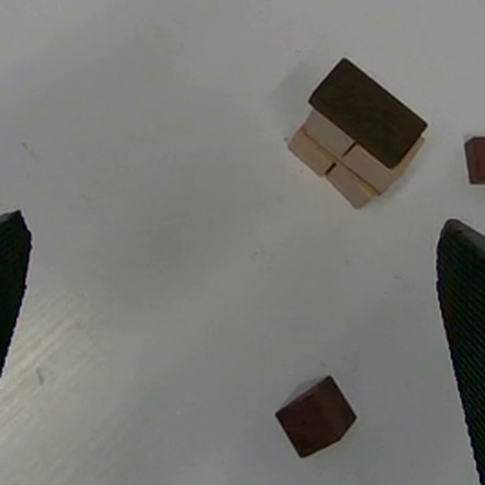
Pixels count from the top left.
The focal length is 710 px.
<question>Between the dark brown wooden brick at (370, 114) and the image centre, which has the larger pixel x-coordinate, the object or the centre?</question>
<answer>The object</answer>
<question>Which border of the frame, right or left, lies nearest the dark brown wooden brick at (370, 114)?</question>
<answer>Right</answer>
